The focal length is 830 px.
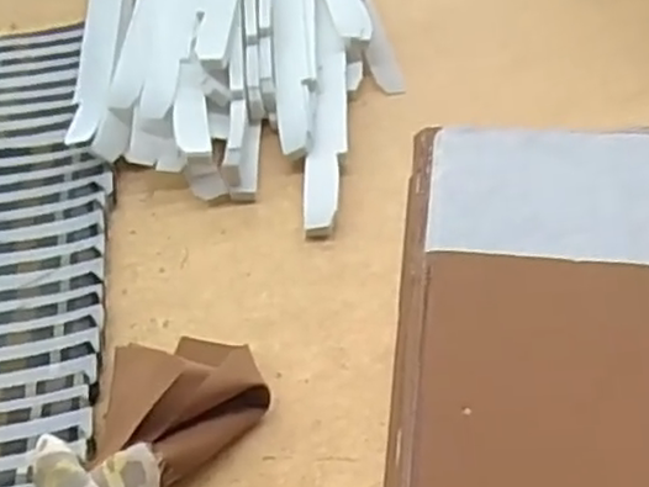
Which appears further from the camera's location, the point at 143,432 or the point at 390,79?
the point at 390,79

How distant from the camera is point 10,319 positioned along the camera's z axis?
0.451 m

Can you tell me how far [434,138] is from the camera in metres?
0.539

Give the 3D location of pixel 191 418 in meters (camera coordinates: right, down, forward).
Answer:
(-0.061, 0.081, 0.386)

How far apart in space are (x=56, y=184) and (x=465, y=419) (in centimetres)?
28.9

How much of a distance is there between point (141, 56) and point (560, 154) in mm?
281

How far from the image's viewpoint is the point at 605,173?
1.659 ft

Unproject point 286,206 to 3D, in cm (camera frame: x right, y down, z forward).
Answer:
(-2.3, -2.2, 50.5)

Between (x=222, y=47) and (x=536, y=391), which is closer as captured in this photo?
(x=536, y=391)

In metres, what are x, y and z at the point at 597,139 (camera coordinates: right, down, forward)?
(0.173, -0.066, 0.526)

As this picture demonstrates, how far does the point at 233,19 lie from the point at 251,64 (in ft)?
0.143

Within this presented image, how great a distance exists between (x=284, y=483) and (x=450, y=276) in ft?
0.488

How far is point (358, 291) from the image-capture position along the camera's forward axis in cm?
46.1

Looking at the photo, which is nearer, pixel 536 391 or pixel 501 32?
pixel 536 391

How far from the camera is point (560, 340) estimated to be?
1.411ft

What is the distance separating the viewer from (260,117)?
0.542 m

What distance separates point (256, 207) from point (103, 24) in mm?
196

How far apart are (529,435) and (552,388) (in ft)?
0.095

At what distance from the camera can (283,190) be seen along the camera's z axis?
0.513 meters

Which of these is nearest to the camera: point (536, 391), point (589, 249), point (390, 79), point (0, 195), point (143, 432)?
point (143, 432)

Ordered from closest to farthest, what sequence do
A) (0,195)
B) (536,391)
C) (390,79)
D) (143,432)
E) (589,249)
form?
1. (143,432)
2. (536,391)
3. (589,249)
4. (0,195)
5. (390,79)

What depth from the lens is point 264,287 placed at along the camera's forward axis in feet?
1.532

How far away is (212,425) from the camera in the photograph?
1.296 feet
